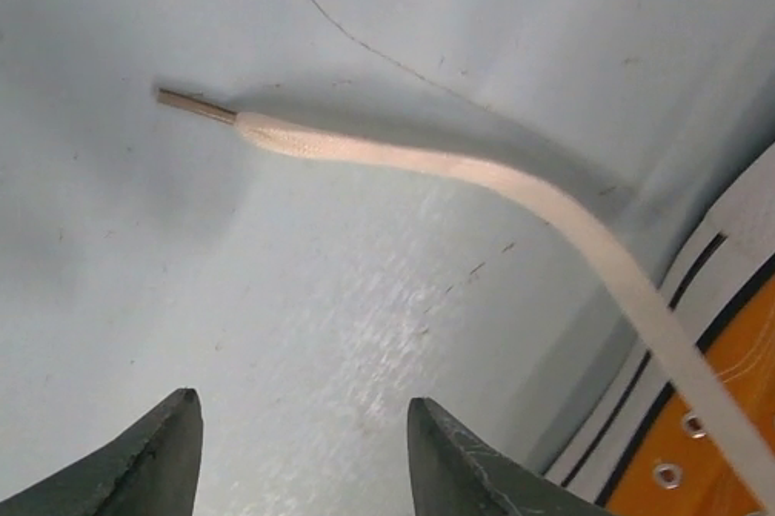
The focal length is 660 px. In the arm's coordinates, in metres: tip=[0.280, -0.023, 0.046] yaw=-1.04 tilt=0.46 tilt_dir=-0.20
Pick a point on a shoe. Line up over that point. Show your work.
Shoe: at (718, 453)
Spot straight below the gripper: (252, 322)
Gap right in the image: about 0.139 m
Gap up in the image: about -0.048 m
Image right, in the arm's axes = (cos(yaw), sin(yaw)) = (cos(-1.04), sin(-1.04)) = (0.506, -0.862)
Image up, in the arm's axes = (-sin(yaw), cos(yaw)) = (0.862, 0.506)
Move = gap right * image right + gap up * image up = 0.139 * (0.506, -0.862) + (-0.048) * (0.862, 0.506) = (0.029, -0.144) m
Goal = tip + move = (0.280, -0.023) + (0.029, -0.144) = (0.309, -0.167) m
Length of the move = sqrt(0.029^2 + (-0.144)^2) = 0.147 m
Lined up before the move (within 0.02 m)? 0.147 >= 0.02, so no
